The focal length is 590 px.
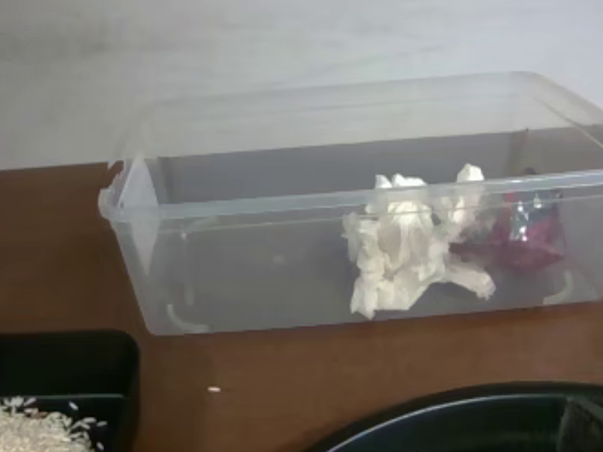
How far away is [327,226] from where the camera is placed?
32.0 cm

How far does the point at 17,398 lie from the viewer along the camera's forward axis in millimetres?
317

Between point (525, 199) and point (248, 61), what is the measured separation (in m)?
0.331

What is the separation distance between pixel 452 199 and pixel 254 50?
12.46 inches

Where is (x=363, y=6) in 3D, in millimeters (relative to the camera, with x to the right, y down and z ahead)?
(57, -205, 555)

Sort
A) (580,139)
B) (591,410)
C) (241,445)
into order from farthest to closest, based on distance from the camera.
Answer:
(580,139) > (241,445) > (591,410)

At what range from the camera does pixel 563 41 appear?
58.4 centimetres

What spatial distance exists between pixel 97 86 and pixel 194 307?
316mm

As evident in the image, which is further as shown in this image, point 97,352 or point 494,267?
point 494,267

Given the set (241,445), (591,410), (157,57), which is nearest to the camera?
(591,410)

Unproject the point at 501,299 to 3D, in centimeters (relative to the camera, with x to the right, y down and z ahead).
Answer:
(12.4, 4.6, 37.3)

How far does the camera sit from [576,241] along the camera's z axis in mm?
350

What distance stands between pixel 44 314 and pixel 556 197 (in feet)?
1.084

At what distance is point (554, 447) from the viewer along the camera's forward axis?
285mm

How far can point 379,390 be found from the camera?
32.8 centimetres

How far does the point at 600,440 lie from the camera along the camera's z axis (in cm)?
8.6

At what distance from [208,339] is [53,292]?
5.18 inches

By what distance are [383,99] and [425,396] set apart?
0.881ft

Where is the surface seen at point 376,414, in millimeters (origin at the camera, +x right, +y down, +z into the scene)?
(35, 89, 283)

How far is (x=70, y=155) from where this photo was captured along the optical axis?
1.975ft

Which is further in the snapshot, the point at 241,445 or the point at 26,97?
the point at 26,97

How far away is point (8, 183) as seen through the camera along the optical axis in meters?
0.579
